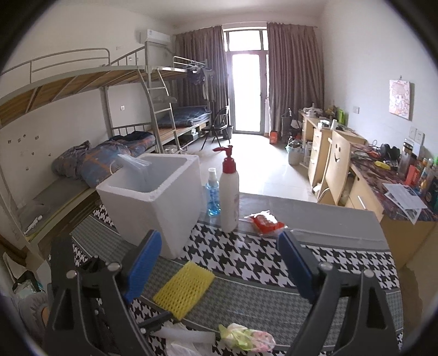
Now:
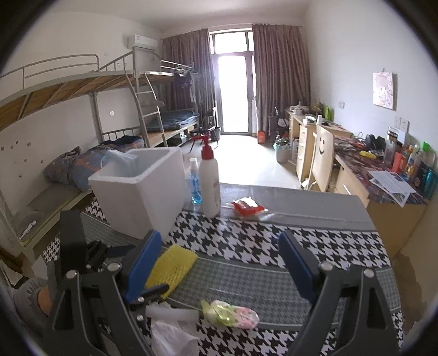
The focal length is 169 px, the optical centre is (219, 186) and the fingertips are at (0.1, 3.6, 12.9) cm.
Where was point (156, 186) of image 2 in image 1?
[171, 200]
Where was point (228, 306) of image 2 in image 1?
[246, 330]
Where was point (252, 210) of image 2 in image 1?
[272, 226]
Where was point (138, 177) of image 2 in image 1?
[153, 194]
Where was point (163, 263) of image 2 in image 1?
[178, 282]
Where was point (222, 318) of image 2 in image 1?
[240, 343]
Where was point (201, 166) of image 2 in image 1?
[221, 180]
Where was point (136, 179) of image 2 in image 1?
[151, 196]
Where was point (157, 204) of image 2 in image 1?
[172, 220]
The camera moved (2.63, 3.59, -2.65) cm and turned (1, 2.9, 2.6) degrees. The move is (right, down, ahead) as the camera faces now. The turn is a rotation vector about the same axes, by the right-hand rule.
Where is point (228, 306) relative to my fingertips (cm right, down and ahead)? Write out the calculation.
Same point in image 1: (246, 330)
Lens distortion: too large to triangulate
Depth ≈ 20.3 cm
Right of the camera ≈ 1.4 cm
Down from the camera ≈ 17.8 cm
From the fingertips = (right, down, depth) - fingertips = (1.4, 17.8, 20.3) - (0.1, 3.6, 12.9) = (1.3, 14.2, 7.4) cm
Between the fingers? no
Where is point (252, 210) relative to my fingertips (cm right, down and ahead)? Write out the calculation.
Same point in image 1: (272, 226)
Lens distortion: too large to triangulate
Depth ≈ 38.3 cm
Right of the camera ≈ 7.7 cm
Down from the camera ≈ 5.4 cm
From the fingertips = (right, down, depth) - fingertips = (7.7, 5.4, 38.3) - (0.1, 3.6, 12.9) = (7.6, 1.8, 25.4) cm
Between the fingers? no
